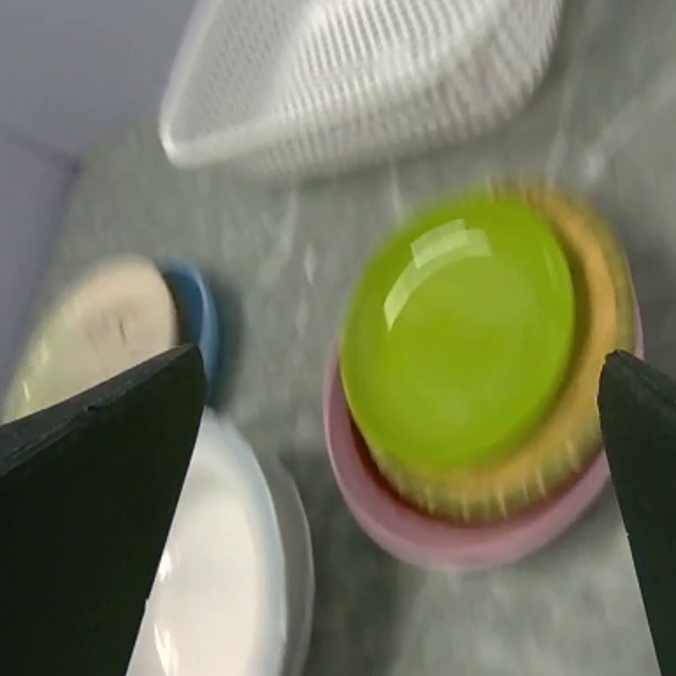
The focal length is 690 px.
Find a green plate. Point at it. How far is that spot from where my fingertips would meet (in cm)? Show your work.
Where the fingertips would meet: pixel (396, 364), depth ≈ 14.9 cm
Green plate: pixel (460, 322), depth ≈ 37.9 cm
Forward = object depth - fingertip depth = 37.9 - 14.9 = 23.0 cm
Right of the fingertips ≈ 2.7 cm
Down from the fingertips ≈ 0.5 cm
Straight-line distance = √(forward² + right² + down²) = √(23.0² + 2.7² + 0.5²) = 23.2 cm
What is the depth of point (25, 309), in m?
0.874
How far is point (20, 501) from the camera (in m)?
0.084
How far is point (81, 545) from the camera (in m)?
0.099
